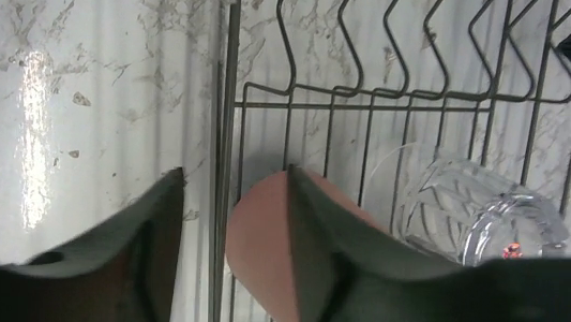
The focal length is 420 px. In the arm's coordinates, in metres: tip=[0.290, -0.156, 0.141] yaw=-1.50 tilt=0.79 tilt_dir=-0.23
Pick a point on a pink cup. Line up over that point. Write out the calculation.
Pink cup: pixel (260, 243)
Where the gripper would land: (180, 129)
Gap right in the picture ≈ 0.034 m
Gap up in the picture ≈ -0.058 m
Picture right, in the arm's axes = (cos(yaw), sin(yaw)) = (cos(-1.50), sin(-1.50)) = (0.071, -0.997)
Picture up, in the arm's axes = (-sin(yaw), cos(yaw)) = (0.997, 0.071)
Move = gap right × picture right + gap up × picture up = 0.034 × (0.071, -0.997) + (-0.058) × (0.997, 0.071) = (-0.055, -0.038) m
New position = tip + move = (0.290, -0.156) + (-0.055, -0.038) = (0.235, -0.194) m
Length of the move = √((-0.055)² + (-0.038)²) = 0.067 m
Lined up to begin with (within 0.02 m)? 0.067 ≥ 0.02, so no
